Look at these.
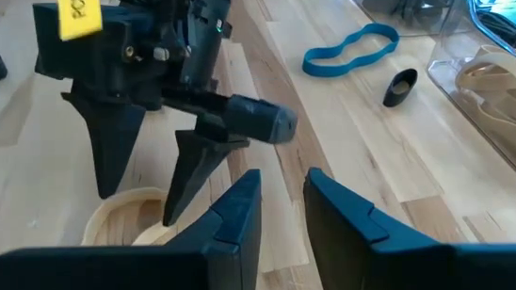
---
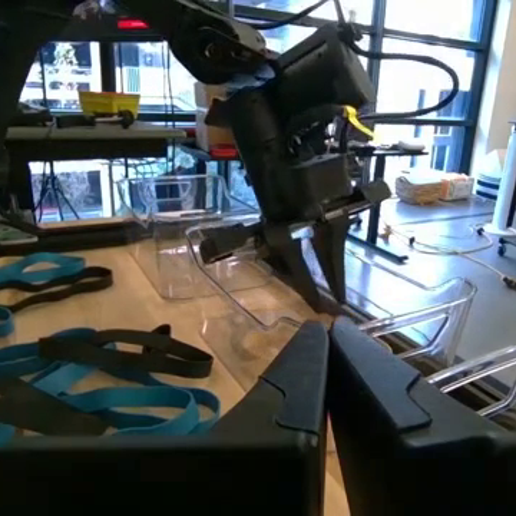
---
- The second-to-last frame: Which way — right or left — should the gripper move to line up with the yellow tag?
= left
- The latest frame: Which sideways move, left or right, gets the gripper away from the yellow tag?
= left
